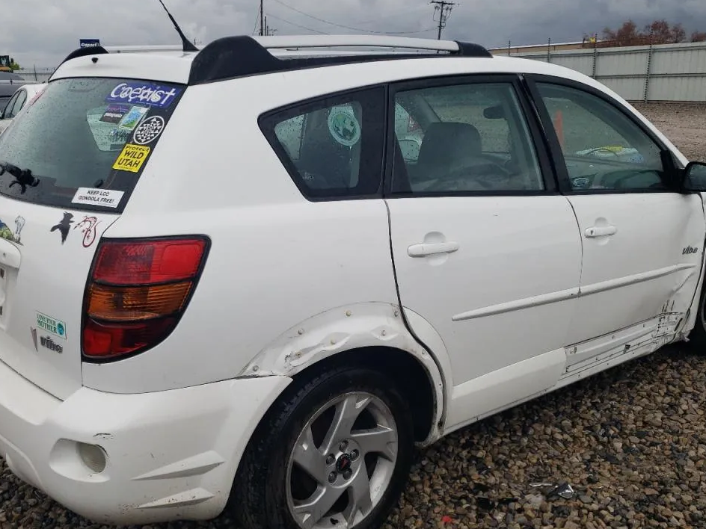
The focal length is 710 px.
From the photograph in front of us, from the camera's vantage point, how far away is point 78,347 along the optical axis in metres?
2.02

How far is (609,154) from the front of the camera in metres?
3.46

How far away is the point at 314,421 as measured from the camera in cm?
239

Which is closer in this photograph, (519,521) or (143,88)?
(143,88)

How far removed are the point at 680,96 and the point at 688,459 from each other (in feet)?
93.5

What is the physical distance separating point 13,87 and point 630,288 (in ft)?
50.8

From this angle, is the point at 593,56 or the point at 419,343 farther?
the point at 593,56

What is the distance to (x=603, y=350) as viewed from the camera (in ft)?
11.0

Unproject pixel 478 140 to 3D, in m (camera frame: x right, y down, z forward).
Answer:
(0.51, -0.51, 2.94)

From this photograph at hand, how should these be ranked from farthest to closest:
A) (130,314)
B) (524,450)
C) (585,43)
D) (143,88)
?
(585,43), (524,450), (143,88), (130,314)

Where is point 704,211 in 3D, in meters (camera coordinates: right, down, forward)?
(1.83, -0.28, 3.75)

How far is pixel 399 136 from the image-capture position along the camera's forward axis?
257 cm

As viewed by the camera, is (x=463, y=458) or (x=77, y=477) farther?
(x=463, y=458)

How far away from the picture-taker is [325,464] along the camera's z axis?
2.41 m

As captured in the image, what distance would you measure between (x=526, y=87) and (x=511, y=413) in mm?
1603

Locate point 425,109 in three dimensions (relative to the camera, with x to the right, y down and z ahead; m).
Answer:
(0.28, -0.59, 2.75)

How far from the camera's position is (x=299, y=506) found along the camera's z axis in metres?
2.38

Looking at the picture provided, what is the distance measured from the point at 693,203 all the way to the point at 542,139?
1.13m

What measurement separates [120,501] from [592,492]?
193 centimetres

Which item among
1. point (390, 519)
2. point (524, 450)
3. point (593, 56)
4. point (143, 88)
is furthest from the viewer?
point (593, 56)

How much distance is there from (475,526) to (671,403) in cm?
159

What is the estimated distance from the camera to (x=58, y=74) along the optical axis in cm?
282

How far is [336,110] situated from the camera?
2.43 metres
